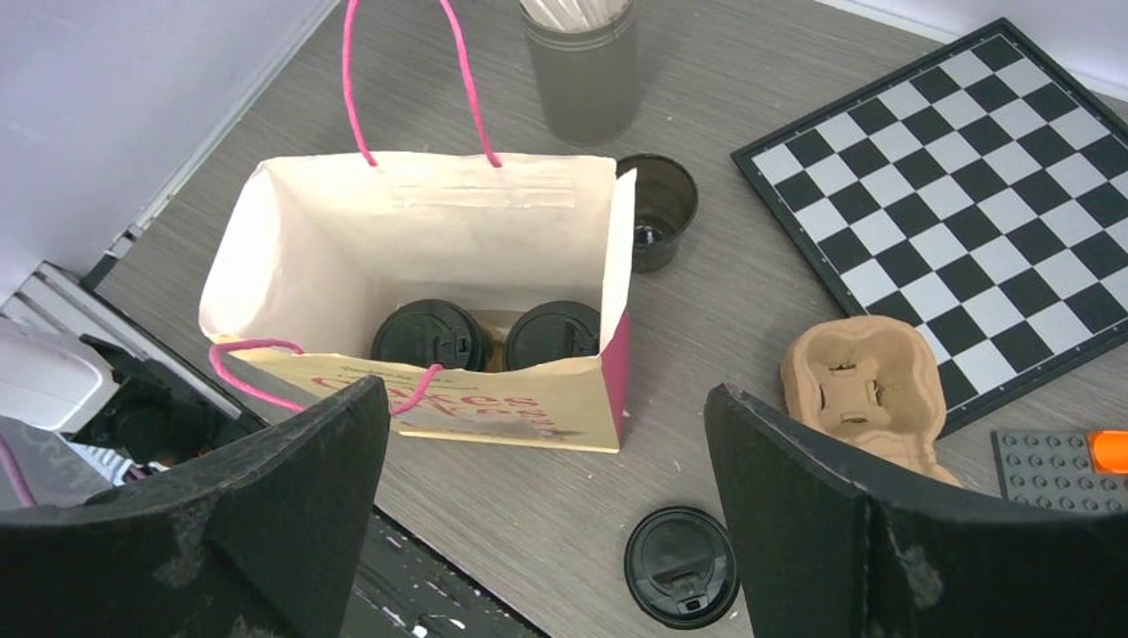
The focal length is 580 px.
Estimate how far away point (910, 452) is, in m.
0.422
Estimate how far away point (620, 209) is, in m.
0.303
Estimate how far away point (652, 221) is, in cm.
55.6
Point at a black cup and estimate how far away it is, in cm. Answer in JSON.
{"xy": [428, 335], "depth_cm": 45.0}
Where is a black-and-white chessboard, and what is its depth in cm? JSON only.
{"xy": [942, 189], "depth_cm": 52.9}
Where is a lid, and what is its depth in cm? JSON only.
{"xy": [683, 585], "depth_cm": 46.1}
